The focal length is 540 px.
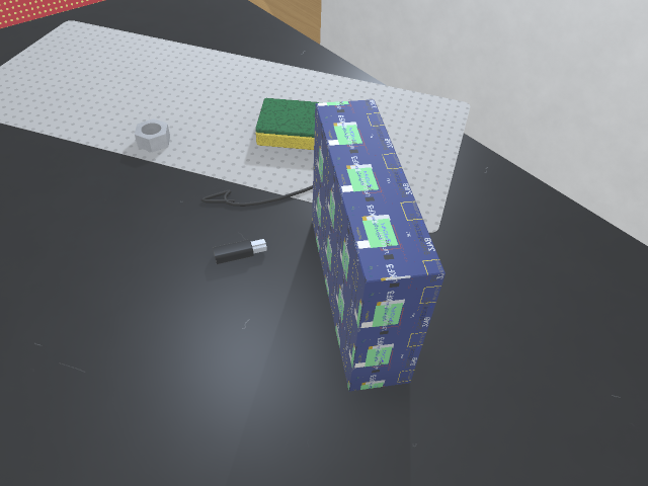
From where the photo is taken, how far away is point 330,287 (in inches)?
20.42

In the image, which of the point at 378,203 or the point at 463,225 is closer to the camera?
the point at 378,203

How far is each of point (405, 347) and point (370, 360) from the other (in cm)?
3.1

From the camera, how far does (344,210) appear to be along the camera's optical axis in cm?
40.5

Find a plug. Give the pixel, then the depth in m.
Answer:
(238,250), 0.561 m

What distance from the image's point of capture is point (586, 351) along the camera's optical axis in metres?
0.509

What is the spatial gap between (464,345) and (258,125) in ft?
1.225

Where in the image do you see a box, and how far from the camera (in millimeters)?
(371, 246), 379 millimeters

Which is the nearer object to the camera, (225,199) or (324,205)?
(324,205)

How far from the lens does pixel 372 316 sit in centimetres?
39.0

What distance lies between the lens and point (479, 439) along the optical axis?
0.448 m

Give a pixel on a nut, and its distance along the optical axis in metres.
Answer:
[152,135], 0.675 metres

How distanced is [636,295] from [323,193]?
1.126ft

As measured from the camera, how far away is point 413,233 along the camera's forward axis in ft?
1.276

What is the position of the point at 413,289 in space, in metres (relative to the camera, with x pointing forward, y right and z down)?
(0.373, 0.062, 0.032)

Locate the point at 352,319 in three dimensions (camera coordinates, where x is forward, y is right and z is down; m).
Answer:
(0.417, 0.022, 0.059)

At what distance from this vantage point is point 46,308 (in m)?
0.520

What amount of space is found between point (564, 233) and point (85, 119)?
0.625 metres

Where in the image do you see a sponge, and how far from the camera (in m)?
(287, 124), 0.690 m

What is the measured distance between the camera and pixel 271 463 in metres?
0.429
